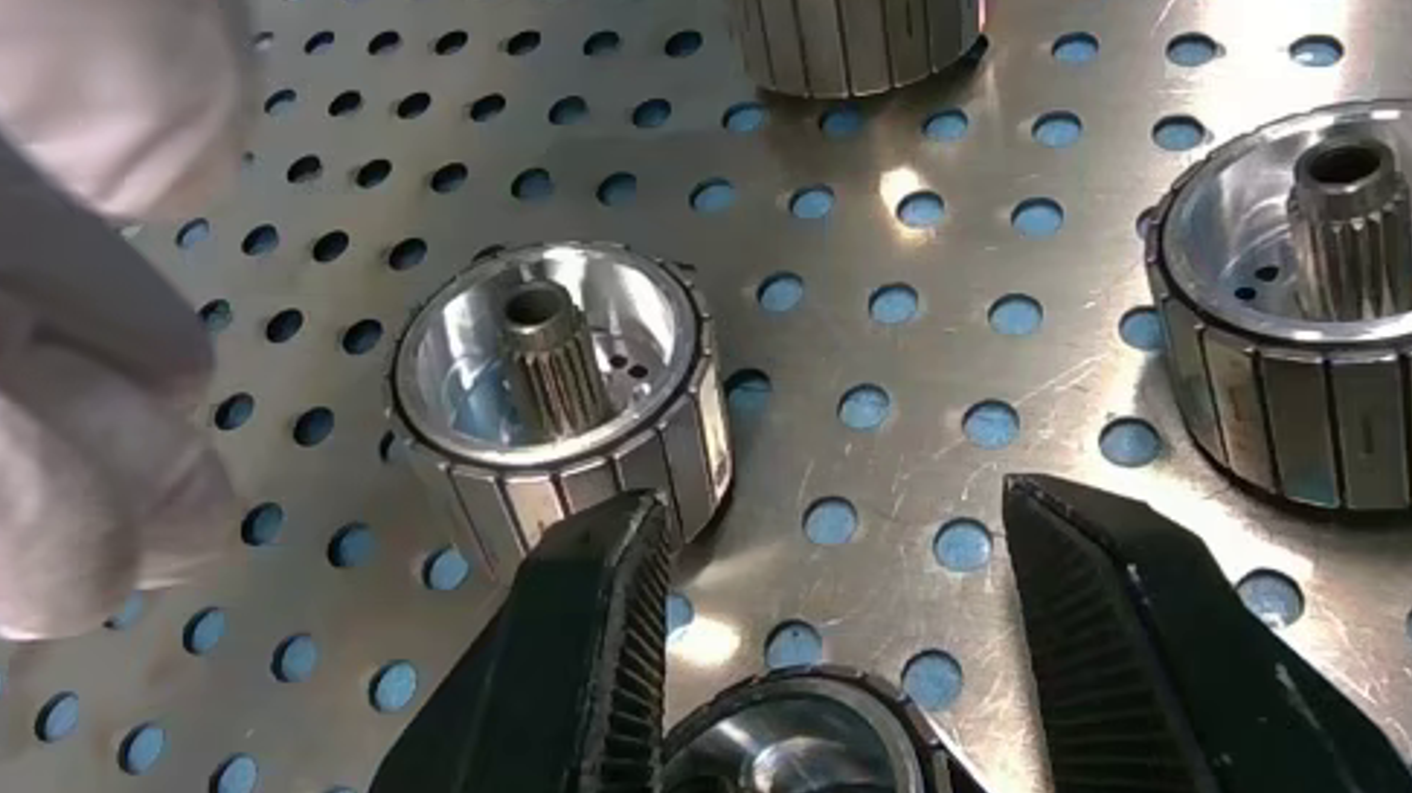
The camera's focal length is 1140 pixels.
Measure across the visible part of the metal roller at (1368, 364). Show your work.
Physical size ≈ 5.3 cm
Edge pixels: (1368, 103), (1368, 506)
Size in pixels = 506 - 103 = 403 px
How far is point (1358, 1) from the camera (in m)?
0.20
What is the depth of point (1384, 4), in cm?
20.1
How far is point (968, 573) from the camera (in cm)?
15.9
